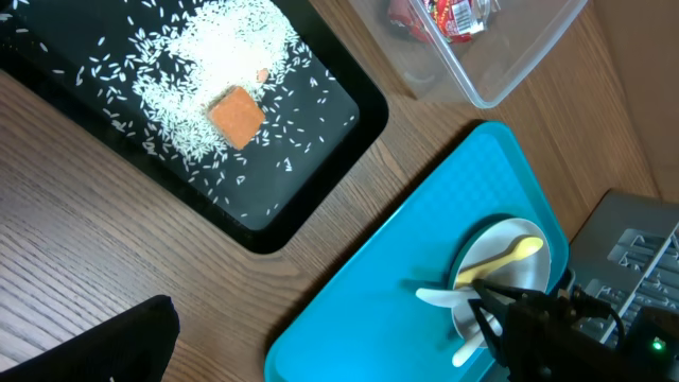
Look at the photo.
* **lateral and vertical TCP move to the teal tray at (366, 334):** Right by 3.1 cm, down by 26.2 cm.
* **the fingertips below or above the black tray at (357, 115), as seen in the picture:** Below.
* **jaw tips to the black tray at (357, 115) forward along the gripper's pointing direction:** 28.1 cm.
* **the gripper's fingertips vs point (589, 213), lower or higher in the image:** Lower.
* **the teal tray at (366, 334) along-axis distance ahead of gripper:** 22.4 cm.
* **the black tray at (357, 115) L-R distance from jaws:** Right by 1.7 cm.
